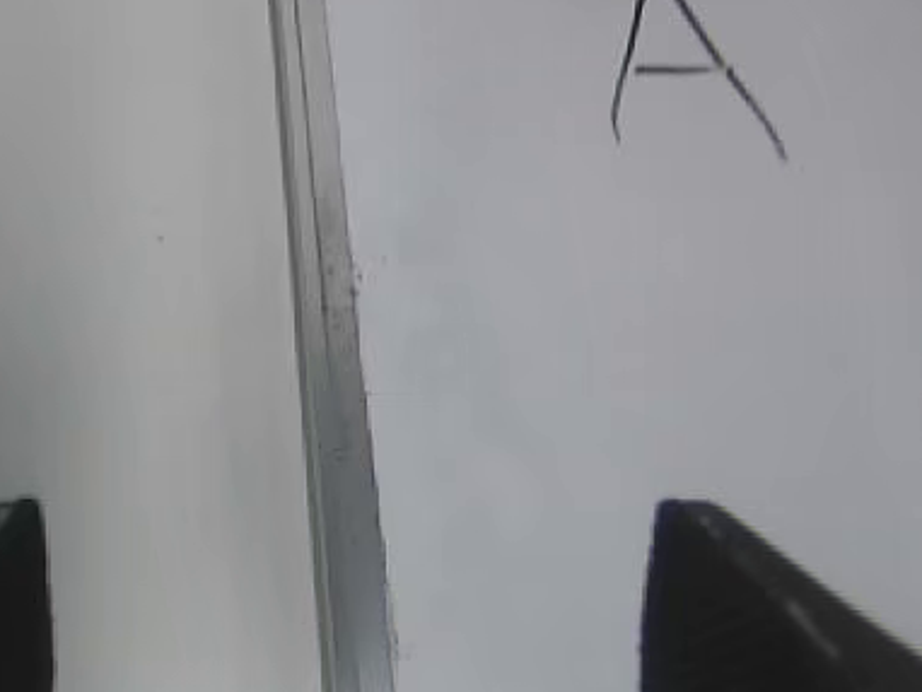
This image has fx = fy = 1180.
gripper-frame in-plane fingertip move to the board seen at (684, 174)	12cm to the right / 4cm down.
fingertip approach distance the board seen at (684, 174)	28cm.
